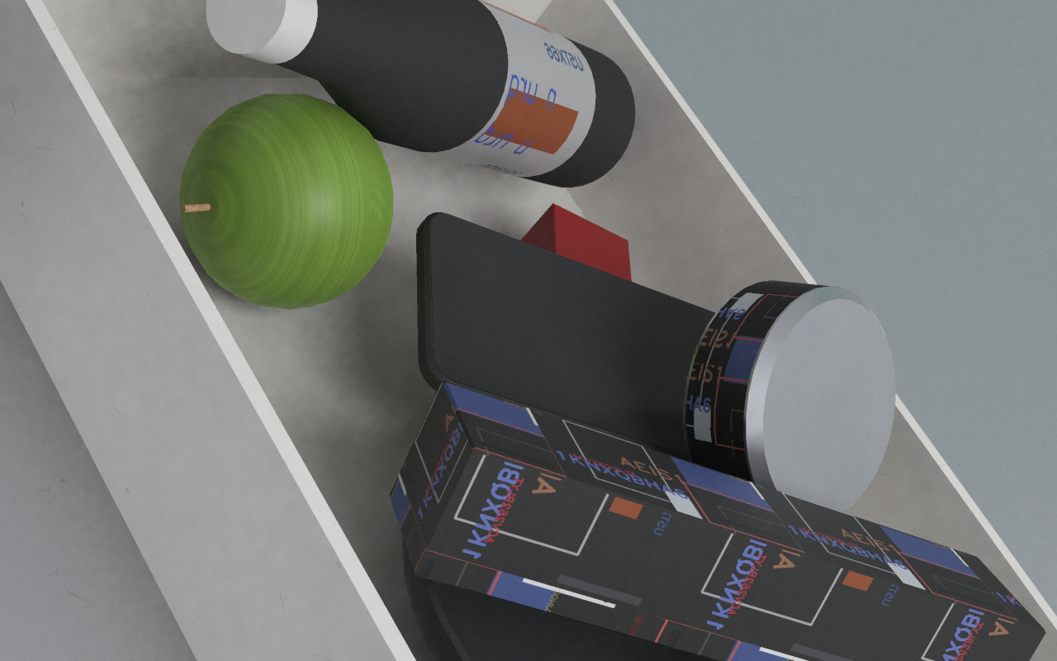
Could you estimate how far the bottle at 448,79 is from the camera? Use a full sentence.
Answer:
The camera is separated from the bottle at 448,79 by 23.1 inches.
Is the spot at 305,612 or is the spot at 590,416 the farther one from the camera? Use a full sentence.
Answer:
Seen from the camera, of the spot at 305,612 and the spot at 590,416 the further one is the spot at 590,416.
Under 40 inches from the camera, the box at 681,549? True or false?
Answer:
true
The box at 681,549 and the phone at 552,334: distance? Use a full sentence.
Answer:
The box at 681,549 and the phone at 552,334 are 4.9 inches apart.
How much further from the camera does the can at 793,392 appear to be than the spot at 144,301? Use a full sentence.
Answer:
Relative to the spot at 144,301, the can at 793,392 is further back by 3.0 inches.
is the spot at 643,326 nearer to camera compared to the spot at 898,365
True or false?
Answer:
true
